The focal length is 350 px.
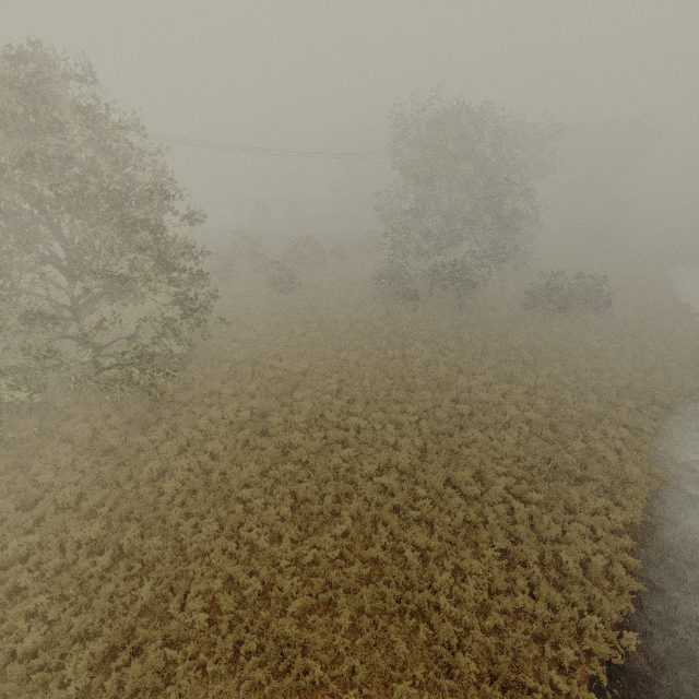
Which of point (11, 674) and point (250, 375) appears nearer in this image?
point (11, 674)

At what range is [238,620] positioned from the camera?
9.76 meters

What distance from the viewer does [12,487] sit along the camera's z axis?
12.8m

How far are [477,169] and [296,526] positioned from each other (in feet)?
80.0

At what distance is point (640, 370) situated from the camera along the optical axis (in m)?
22.0

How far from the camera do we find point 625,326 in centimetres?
2778

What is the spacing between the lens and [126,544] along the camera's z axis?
11.0 metres

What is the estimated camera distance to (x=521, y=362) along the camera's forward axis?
22.9m

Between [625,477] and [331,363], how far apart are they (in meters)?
14.9

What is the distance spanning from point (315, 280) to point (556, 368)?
860 inches

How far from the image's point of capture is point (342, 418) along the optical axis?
17.2m

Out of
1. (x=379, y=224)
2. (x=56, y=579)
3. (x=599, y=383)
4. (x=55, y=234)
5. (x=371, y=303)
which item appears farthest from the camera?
(x=379, y=224)

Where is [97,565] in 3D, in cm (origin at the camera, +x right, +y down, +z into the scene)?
(-761, 652, 1056)

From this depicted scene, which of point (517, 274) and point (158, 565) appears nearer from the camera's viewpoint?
point (158, 565)

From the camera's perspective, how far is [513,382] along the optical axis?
20.4 meters

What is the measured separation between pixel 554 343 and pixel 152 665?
1015 inches

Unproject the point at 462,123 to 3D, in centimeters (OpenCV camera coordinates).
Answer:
(742, -1481, 2295)

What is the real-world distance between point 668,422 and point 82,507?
26.9 meters

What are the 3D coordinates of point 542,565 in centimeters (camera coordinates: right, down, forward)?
(636, 711, 1152)

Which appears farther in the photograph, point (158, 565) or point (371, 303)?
point (371, 303)

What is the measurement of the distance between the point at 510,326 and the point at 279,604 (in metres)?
23.8

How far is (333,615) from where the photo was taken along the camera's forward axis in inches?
393

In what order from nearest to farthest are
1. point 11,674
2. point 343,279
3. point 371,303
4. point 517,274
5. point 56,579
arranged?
point 11,674, point 56,579, point 371,303, point 343,279, point 517,274
